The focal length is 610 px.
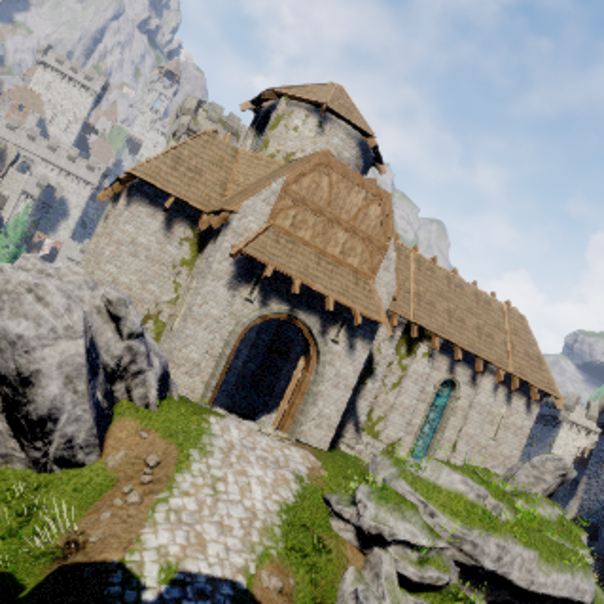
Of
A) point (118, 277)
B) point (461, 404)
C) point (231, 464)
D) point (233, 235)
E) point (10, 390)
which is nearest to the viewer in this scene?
point (10, 390)

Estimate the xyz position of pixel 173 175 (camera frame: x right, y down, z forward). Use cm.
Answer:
(-449, -440, 2104)

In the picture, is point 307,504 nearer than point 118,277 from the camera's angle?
Yes

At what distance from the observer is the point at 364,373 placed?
24.7m

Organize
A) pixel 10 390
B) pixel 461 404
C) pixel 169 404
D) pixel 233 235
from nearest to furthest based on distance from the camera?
pixel 10 390 < pixel 169 404 < pixel 233 235 < pixel 461 404

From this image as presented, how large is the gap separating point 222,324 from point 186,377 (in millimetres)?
1995

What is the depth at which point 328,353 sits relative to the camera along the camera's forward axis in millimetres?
20765

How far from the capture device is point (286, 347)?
2943cm

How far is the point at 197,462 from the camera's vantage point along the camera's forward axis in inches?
593

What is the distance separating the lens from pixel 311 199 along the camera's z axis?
2001 cm

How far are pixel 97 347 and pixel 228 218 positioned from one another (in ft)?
21.2

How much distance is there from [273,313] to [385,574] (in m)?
8.73

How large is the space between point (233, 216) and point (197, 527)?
32.5 ft

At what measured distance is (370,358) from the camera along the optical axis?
24.7m

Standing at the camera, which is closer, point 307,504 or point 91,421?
point 91,421

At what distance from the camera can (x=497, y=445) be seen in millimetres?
28162

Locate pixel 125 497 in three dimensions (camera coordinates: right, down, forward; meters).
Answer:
(-3.91, 4.33, 13.30)

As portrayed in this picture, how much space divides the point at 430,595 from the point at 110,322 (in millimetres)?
10699

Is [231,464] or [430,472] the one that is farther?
[430,472]

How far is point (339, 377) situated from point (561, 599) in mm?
9256

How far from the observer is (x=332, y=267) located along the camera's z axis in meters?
20.4

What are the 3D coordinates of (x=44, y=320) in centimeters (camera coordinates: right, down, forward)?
(-588, 44, 1370)

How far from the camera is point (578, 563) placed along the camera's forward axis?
62.0 feet
